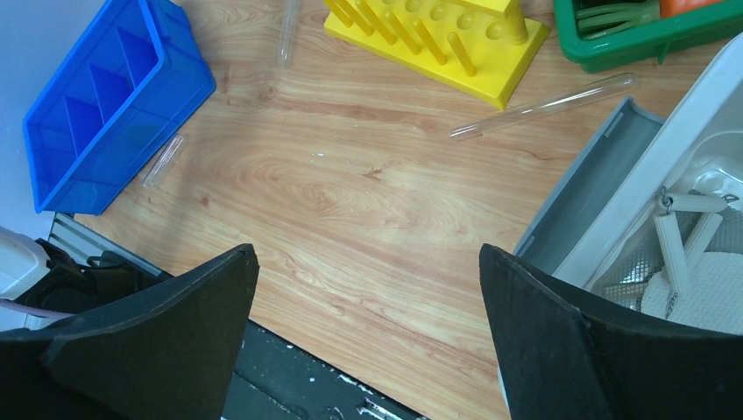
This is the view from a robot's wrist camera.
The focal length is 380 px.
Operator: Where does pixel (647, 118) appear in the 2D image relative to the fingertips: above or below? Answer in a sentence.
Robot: Pixel (647, 118) appears above the fingertips in the 2D image.
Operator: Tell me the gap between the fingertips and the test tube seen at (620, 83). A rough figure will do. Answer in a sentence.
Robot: The gap between the jaw tips and the test tube seen at (620, 83) is about 27 centimeters.
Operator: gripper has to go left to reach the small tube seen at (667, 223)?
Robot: no
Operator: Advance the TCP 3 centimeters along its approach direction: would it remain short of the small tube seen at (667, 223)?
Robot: yes
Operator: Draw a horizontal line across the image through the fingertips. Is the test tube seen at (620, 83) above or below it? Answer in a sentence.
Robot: The test tube seen at (620, 83) appears above the fingertips in the image.
